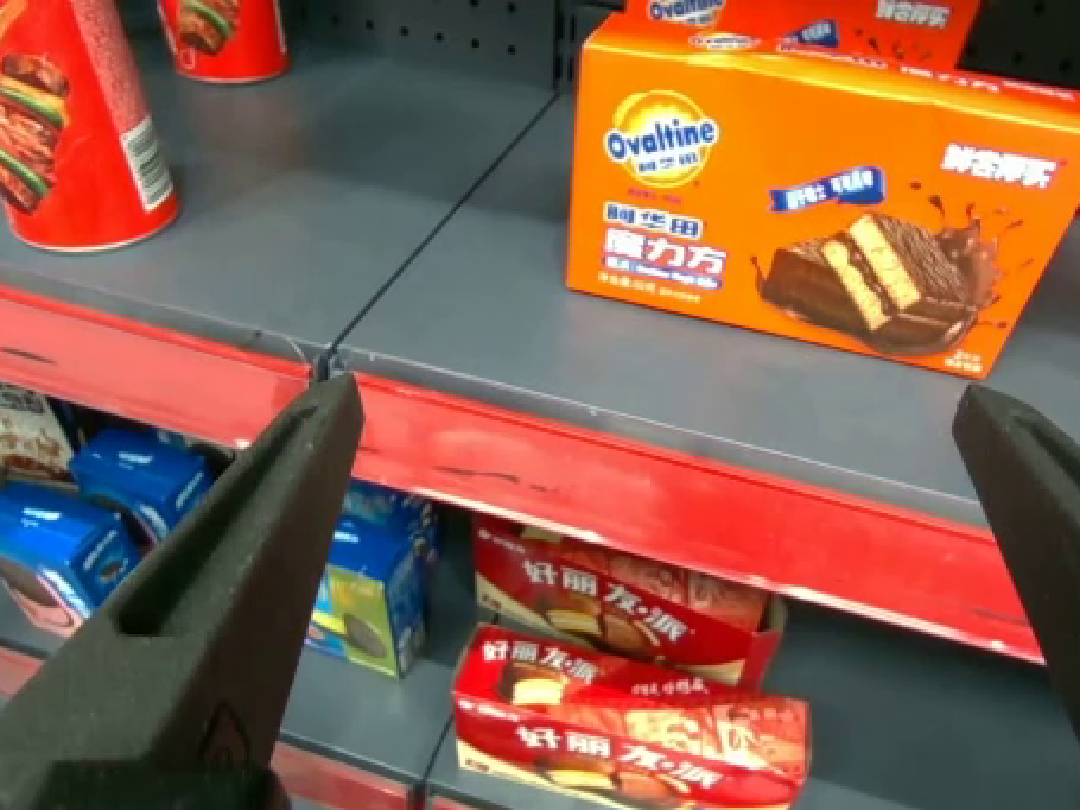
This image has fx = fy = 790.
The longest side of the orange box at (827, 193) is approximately 7.0 inches.
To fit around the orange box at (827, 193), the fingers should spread 4.2 inches.
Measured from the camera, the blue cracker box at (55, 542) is 21.9 inches away.
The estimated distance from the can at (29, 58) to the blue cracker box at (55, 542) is 15.7 inches.
